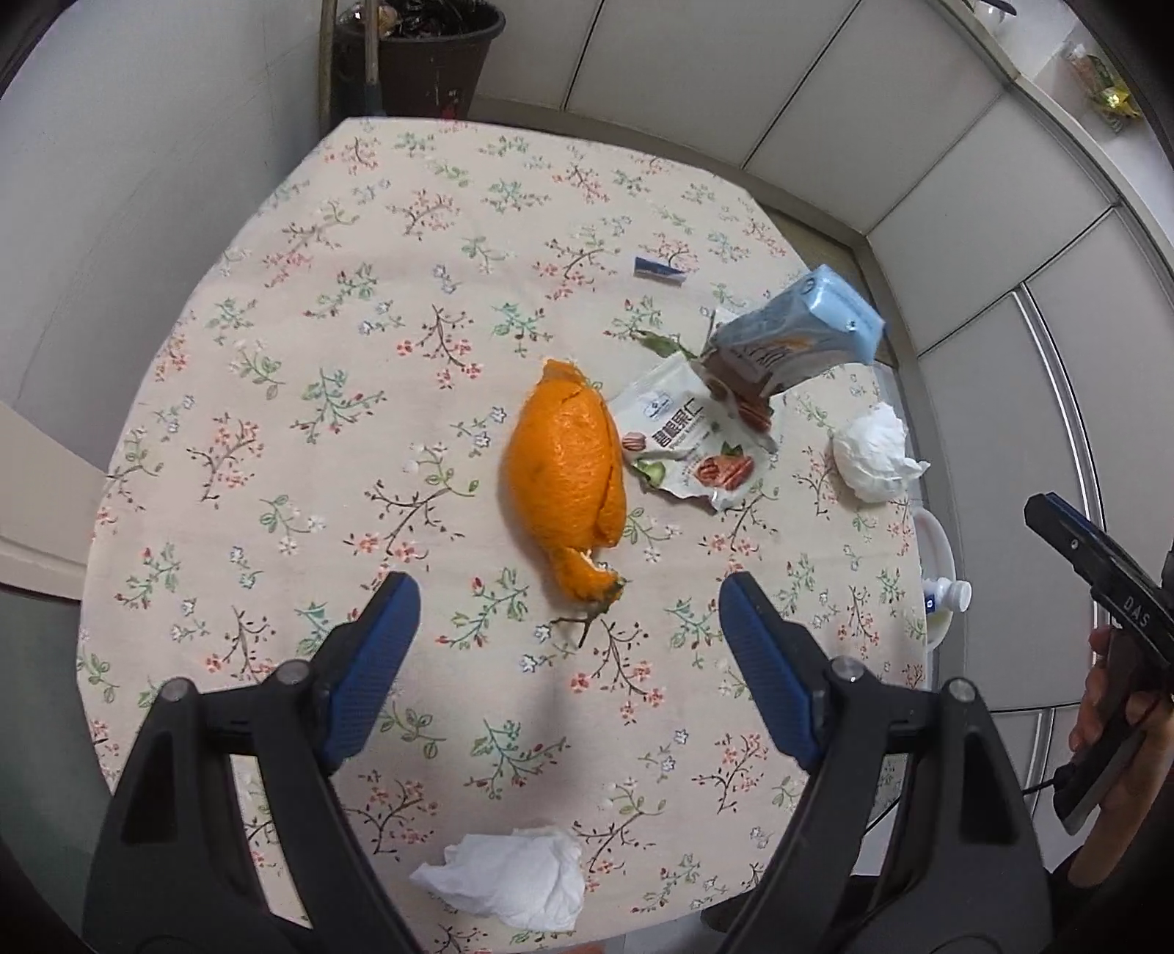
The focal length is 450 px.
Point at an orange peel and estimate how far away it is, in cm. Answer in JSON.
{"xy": [569, 470], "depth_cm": 20.2}
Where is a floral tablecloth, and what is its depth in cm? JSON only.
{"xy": [367, 412], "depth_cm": 23.3}
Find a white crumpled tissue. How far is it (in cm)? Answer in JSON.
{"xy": [877, 456], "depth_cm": 27.1}
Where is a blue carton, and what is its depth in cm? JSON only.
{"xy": [800, 342], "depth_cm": 20.9}
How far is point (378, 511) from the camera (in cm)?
21.8
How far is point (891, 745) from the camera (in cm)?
5.5
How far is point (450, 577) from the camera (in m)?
0.22
